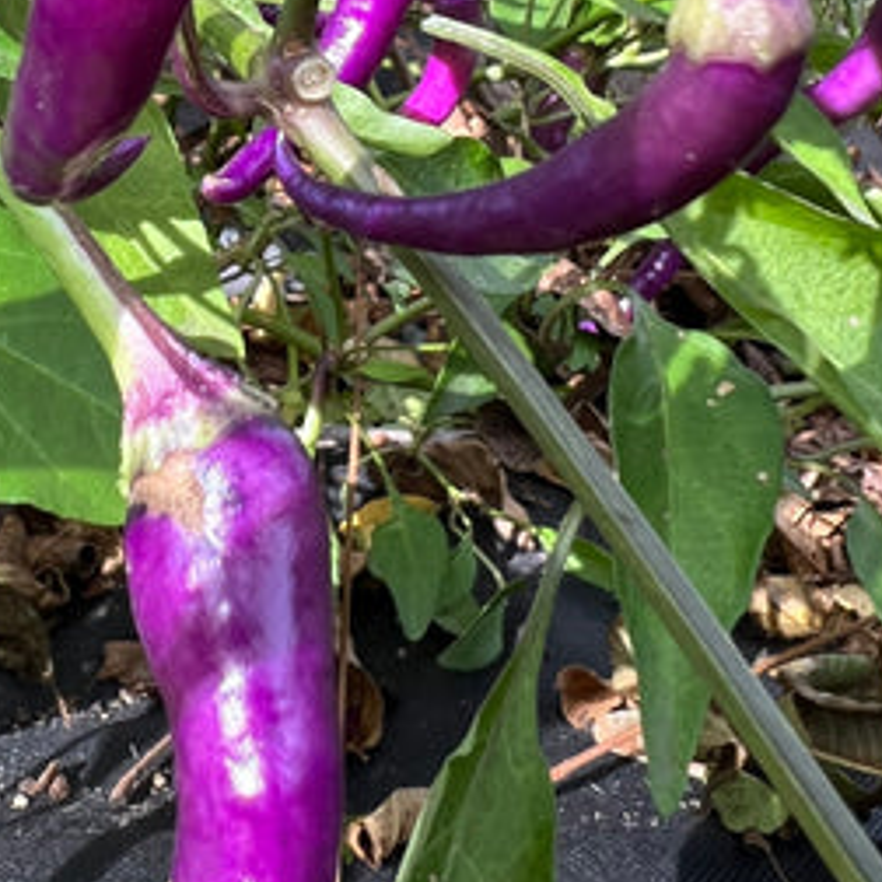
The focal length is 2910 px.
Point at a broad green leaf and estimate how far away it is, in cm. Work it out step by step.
Position in the image: (691, 509)
Opposite edges: (666, 817), (698, 334)
Size in the image = sqrt((698 - 666)^2 + (817 - 334)^2) = 484 px
Real size ≈ 8.0 cm
Distance from the camera = focal length * real size / size in the image = 2910 * 8.0 / 484 = 48.1 cm
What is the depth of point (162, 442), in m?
0.358
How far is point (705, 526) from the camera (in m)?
0.475
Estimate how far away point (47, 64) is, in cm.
32.2
